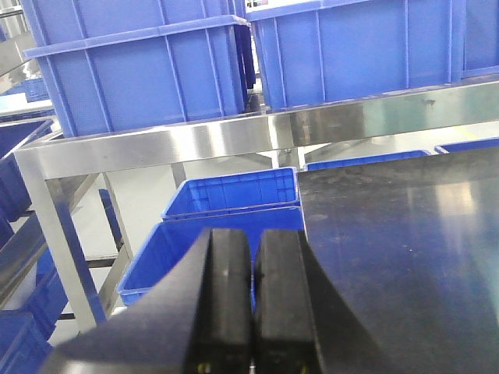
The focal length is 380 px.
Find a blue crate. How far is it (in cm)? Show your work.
Position in the image: (324, 51)
Edge pixels: (258, 58), (463, 35)
Size in the image = sqrt((463 - 258)^2 + (58 - 35)^2) = 206 px
Real size: about 32.3 cm
Depth = focal length * real size / size in the image = 380 * 32.3 / 206 = 59.6 cm
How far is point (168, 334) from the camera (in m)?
0.07
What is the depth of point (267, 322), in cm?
7.8
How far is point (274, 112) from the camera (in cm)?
61.5
